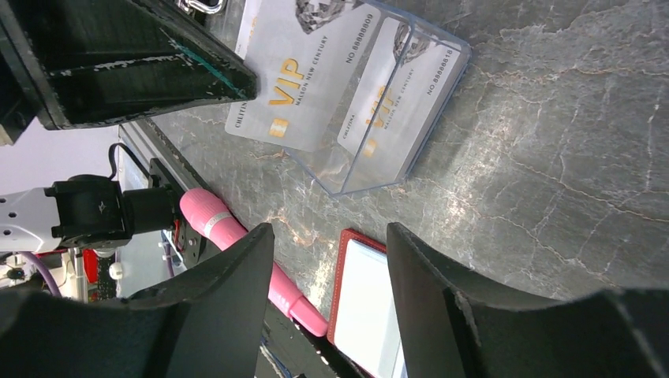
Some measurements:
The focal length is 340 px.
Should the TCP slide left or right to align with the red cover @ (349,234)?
right

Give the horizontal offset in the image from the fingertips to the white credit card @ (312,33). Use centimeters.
0.9 to the left

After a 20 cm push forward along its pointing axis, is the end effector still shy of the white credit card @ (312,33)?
no

